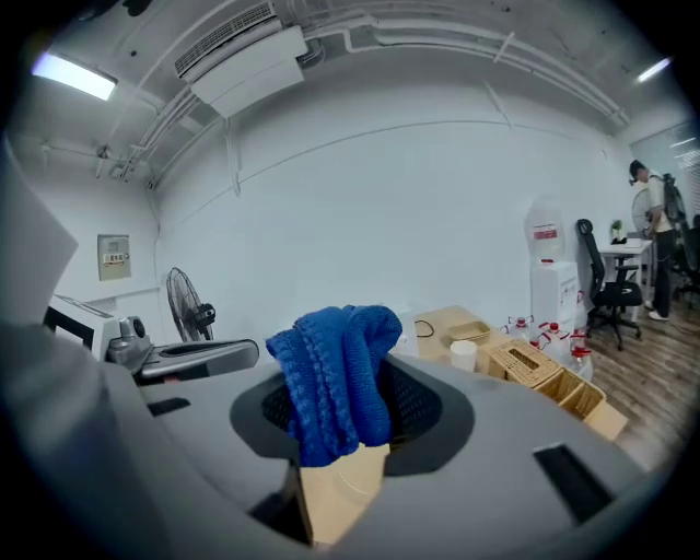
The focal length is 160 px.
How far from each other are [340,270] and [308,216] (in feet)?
1.607

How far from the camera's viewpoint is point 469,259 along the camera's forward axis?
1026mm

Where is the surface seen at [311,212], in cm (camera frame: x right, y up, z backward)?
(-31.9, 48.5, -120.6)

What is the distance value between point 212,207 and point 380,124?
183.6cm

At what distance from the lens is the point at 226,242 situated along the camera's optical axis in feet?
4.544

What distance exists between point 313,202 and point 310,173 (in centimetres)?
26.7

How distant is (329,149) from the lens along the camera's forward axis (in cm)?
115.1

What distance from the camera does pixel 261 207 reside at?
1.290m

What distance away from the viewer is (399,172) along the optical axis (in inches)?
41.92

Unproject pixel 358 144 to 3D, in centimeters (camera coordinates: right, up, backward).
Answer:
(4.1, 103.0, -110.8)

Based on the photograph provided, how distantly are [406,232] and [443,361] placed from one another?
0.834 m

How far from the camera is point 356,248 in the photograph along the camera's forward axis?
45.67 inches

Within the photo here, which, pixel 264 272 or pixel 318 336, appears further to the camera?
pixel 264 272

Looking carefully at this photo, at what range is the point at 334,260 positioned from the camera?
1.197 m

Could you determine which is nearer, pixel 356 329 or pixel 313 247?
pixel 356 329

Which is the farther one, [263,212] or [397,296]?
[263,212]

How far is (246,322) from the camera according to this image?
1.418 m

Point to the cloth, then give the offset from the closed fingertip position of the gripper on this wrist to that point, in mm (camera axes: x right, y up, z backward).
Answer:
(335,376), offset (-1, 6, 35)
